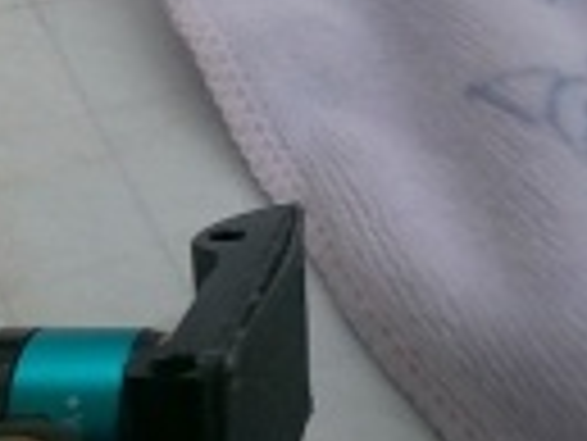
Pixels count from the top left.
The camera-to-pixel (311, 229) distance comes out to 12.0 cm.
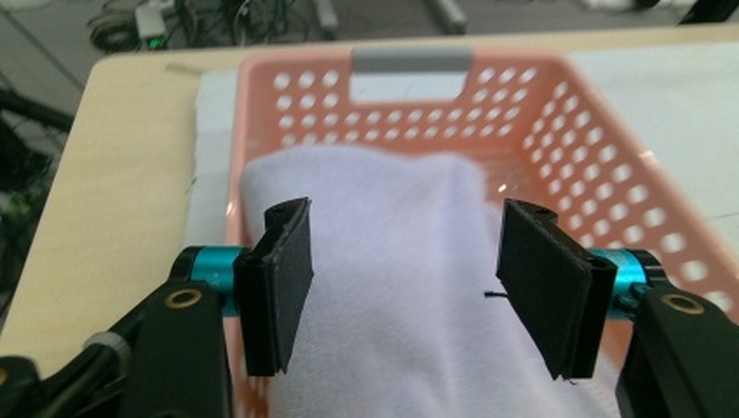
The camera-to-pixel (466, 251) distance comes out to 24.8 cm.
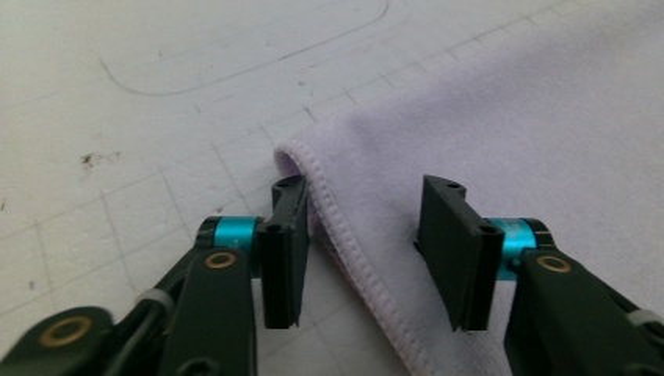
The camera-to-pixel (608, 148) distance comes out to 13.0 cm.
